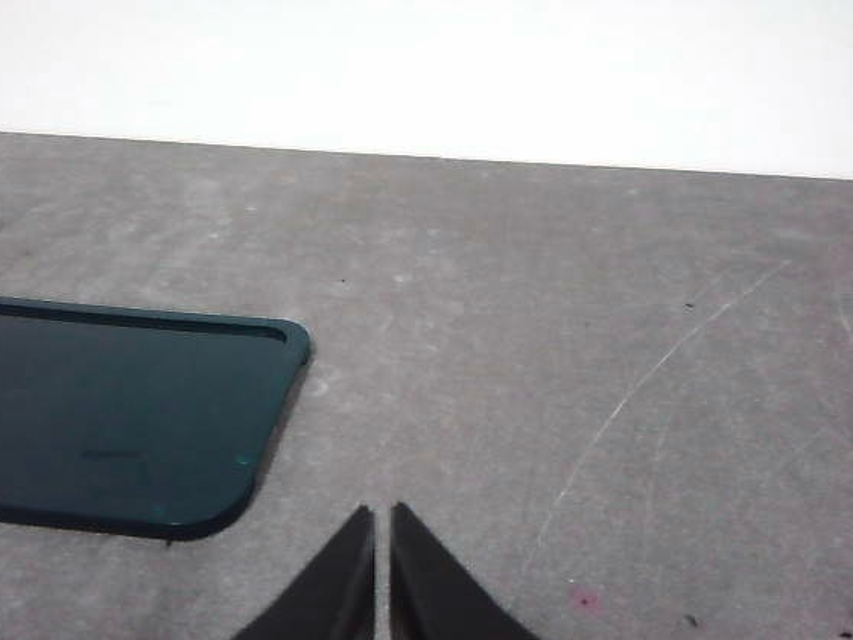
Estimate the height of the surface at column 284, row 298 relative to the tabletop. 0.0 cm
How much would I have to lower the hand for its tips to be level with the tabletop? 11.7 cm
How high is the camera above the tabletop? 20.9 cm
